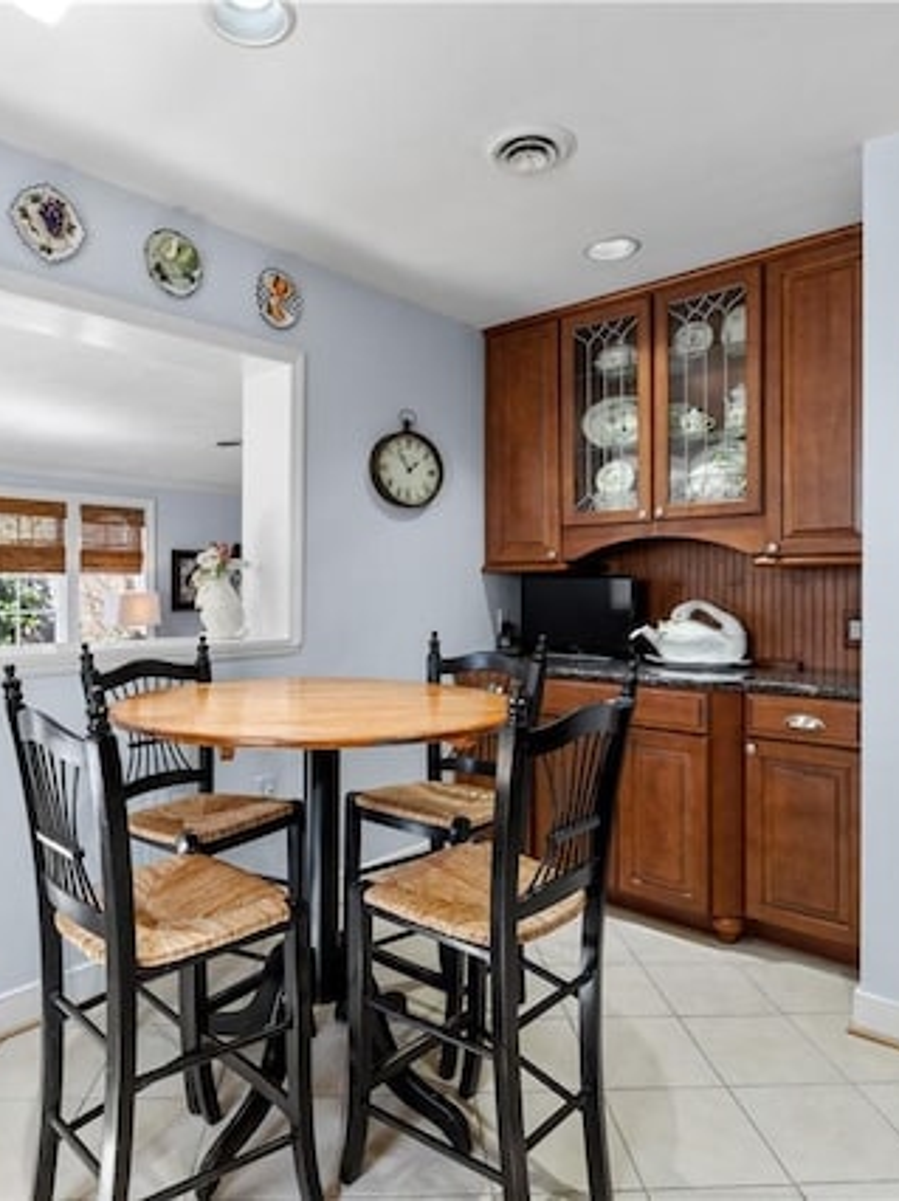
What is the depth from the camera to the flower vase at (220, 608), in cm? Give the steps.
Edges: (222, 577), (222, 641)
Physical size parallel to the image plane ≈ 22.6 cm
Size in the image = 641 - 577 = 64 px
Focal length ≈ 800 px
Depth = focal length * physical size / size in the image = 800 * 22.6 / 64 = 282.5 cm
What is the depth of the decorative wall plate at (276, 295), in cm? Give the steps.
Edges: (278, 268), (278, 331)
Physical size parallel to the image plane ≈ 22.3 cm
Size in the image = 331 - 268 = 63 px
Depth = focal length * physical size / size in the image = 800 * 22.3 / 63 = 283.2 cm
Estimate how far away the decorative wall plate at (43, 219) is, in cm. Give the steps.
Edges: (26, 186), (70, 260)
Physical size parallel to the image plane ≈ 24.0 cm
Size in the image = sqrt((70 - 26)^2 + (260 - 186)^2) = 86 px
Depth = focal length * physical size / size in the image = 800 * 24.0 / 86 = 223.3 cm
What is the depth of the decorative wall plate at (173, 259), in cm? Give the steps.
Edges: (173, 228), (173, 299)
Physical size parallel to the image plane ≈ 22.2 cm
Size in the image = 299 - 228 = 71 px
Depth = focal length * physical size / size in the image = 800 * 22.2 / 71 = 250.1 cm
